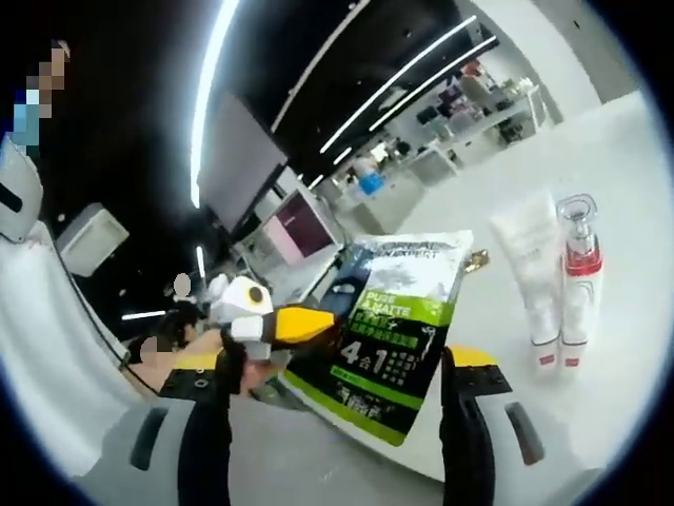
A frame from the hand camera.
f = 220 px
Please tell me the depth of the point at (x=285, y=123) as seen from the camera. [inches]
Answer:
136.8 in
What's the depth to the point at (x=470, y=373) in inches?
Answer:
2.8 in
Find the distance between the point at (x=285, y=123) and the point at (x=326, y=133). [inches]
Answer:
42.0 in
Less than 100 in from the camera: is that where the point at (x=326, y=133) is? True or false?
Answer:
false
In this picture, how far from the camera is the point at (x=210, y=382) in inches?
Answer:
2.8 in
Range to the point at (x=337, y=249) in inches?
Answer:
28.4 in
